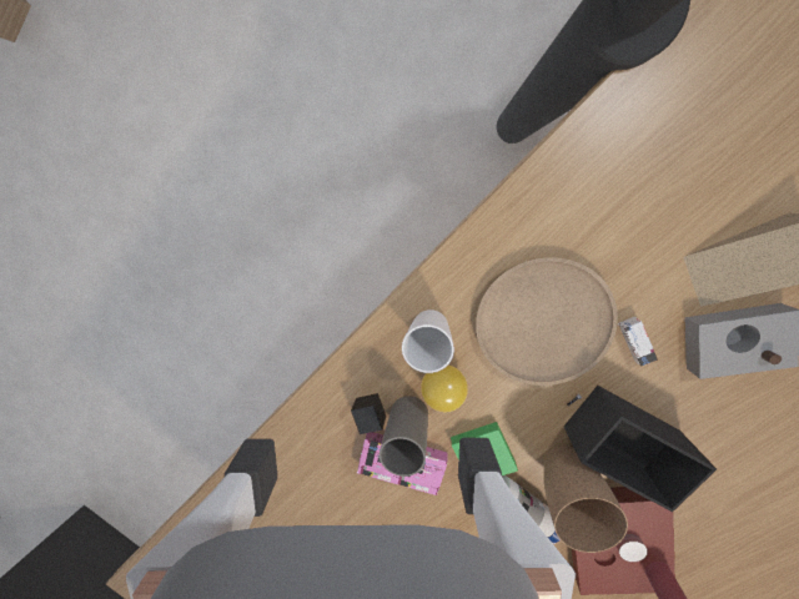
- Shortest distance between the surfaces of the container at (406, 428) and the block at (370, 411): 0.3 inches
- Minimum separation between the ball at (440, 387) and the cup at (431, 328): 0.7 inches
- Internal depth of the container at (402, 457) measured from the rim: 3.2 inches
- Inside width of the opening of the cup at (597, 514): 2.8 inches
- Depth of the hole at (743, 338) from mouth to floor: 0.8 inches
